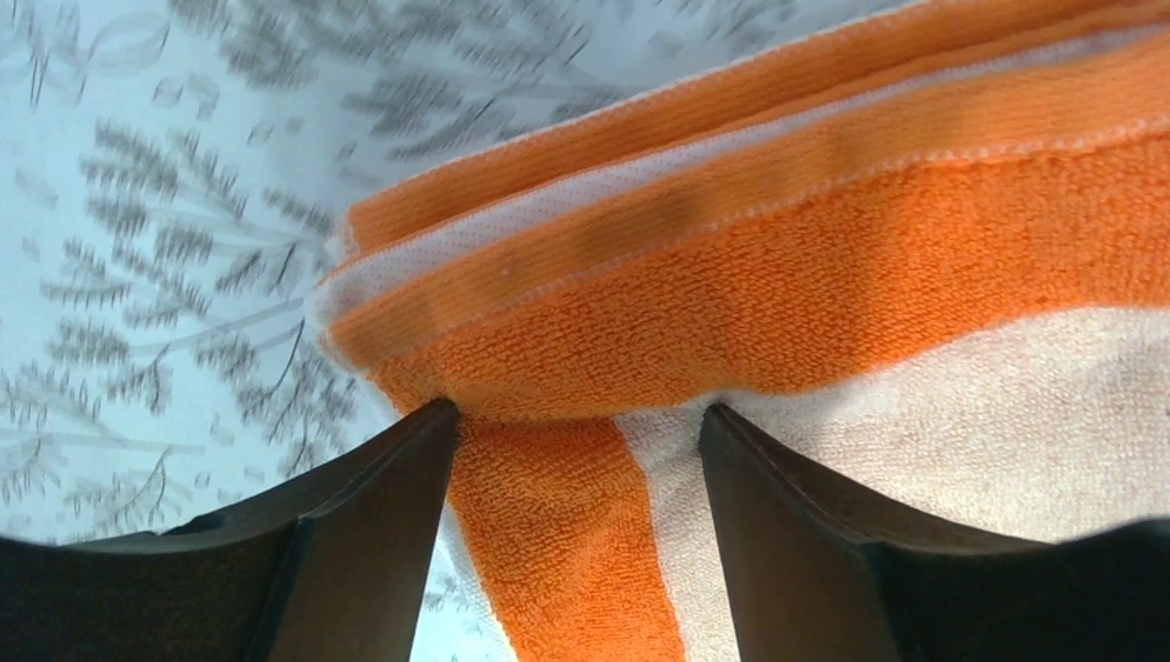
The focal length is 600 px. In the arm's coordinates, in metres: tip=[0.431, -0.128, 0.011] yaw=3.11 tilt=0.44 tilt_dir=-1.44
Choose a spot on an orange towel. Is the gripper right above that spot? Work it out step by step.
Orange towel: at (839, 240)
Where the gripper would land: (577, 412)
Error right in the image ≈ 0.058 m
Error up in the image ≈ 0.045 m
Image right, in the arm's axes = (cos(yaw), sin(yaw)) = (cos(3.11), sin(3.11)) = (-1.000, 0.032)
Image up, in the arm's axes = (-sin(yaw), cos(yaw)) = (-0.032, -1.000)
Move = error right × image right + error up × image up = 0.058 × (-1.000, 0.032) + 0.045 × (-0.032, -1.000) = (-0.059, -0.043) m
Target = tip + move = (0.431, -0.128) + (-0.059, -0.043) = (0.372, -0.171) m
Distance to move = √((-0.059)² + (-0.043)²) = 0.073 m
Lined up (within 0.02 m)? 0.073 ≥ 0.02, so no
